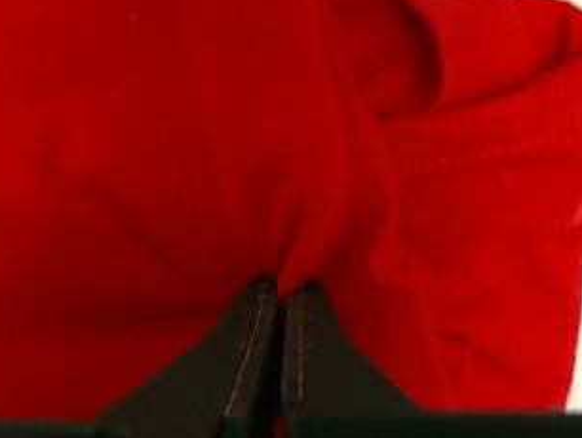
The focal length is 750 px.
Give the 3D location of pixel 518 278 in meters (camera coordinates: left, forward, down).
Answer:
(-0.046, 0.149, 0.012)

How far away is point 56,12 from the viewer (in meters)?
0.153

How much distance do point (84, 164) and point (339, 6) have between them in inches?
2.40

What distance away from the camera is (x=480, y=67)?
0.146 metres

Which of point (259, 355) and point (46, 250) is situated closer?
point (259, 355)

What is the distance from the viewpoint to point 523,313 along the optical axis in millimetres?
150

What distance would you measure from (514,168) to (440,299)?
3.0 cm

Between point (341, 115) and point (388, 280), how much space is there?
32 mm

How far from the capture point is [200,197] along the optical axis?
0.478ft

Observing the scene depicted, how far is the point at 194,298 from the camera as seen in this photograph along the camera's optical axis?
15.0 centimetres

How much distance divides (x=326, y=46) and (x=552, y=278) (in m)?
0.065

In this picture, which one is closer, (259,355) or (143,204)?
(259,355)

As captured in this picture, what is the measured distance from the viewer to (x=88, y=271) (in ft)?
0.503

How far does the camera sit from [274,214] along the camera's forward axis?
141 mm

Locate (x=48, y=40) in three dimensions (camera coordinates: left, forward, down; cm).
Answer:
(5.0, 15.4, -3.7)

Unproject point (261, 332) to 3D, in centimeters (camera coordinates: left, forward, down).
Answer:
(0.4, 11.2, 1.7)

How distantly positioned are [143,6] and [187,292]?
0.058 metres

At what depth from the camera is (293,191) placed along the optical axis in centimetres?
13.9

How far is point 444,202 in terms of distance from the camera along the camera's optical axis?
14.6cm

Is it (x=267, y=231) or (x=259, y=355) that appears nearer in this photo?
(x=259, y=355)

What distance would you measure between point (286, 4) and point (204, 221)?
0.045m
